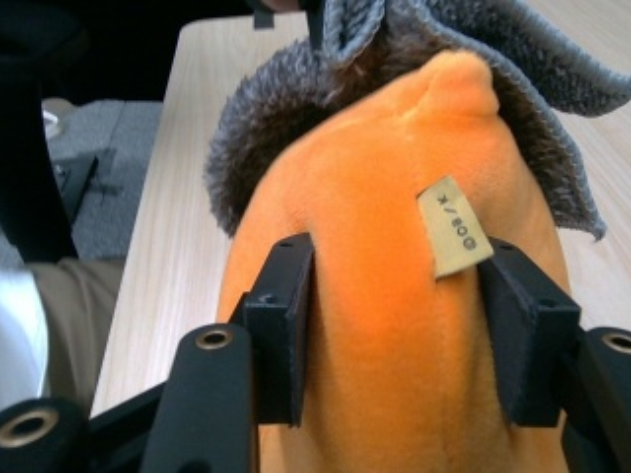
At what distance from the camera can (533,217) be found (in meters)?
0.108

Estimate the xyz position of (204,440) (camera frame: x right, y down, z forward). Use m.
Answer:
(-0.013, 0.023, 0.050)

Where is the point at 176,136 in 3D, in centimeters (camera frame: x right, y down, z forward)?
(-10.2, -7.4, 32.5)

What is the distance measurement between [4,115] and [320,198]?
411mm

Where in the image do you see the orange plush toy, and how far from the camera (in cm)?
(375, 198), 8.8 cm

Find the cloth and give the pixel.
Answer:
[523,60]

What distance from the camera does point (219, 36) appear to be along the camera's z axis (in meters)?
0.440

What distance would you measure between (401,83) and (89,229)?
4.261 feet

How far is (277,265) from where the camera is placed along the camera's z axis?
83mm

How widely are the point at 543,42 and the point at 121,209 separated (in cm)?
131.5

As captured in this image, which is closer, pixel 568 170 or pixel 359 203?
pixel 359 203

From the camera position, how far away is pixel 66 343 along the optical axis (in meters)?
0.305

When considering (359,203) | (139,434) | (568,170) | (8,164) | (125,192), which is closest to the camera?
(139,434)

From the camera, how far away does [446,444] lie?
3.02 inches

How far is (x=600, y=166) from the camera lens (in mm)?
268

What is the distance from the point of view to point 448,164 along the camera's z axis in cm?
9.1

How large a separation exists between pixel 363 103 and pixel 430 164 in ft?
0.102

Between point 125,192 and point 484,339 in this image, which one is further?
point 125,192

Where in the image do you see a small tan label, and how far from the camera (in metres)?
(454, 229), 0.084 metres

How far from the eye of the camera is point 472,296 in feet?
0.273
